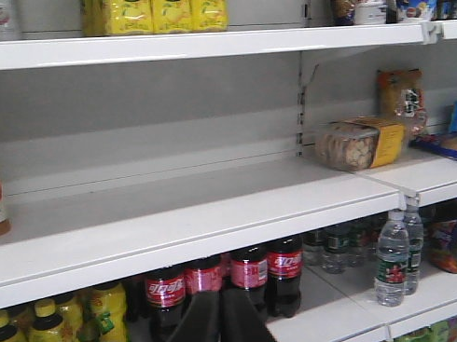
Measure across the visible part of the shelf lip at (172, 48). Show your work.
Real size ~ 2.9 cm
Edges: (172, 36), (173, 59)
Apparent size = sqrt((173 - 172)**2 + (59 - 36)**2) = 23 px
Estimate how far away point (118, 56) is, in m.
0.577
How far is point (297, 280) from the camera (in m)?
0.998
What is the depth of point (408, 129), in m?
1.094
